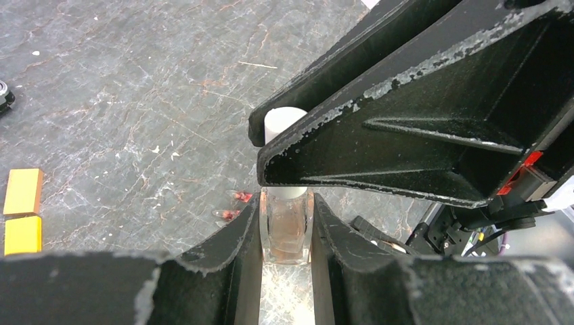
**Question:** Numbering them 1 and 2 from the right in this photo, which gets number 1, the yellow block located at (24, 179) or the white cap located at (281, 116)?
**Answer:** the white cap

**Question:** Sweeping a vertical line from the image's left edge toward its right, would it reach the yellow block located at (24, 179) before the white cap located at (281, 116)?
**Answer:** yes

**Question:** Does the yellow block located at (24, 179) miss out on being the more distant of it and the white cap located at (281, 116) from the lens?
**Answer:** no

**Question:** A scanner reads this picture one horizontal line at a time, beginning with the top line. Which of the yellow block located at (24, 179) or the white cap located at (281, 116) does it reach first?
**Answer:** the white cap

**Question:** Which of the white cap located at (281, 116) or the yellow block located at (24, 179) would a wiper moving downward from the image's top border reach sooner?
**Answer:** the white cap

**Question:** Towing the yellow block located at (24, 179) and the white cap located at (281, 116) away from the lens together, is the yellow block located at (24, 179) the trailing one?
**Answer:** no

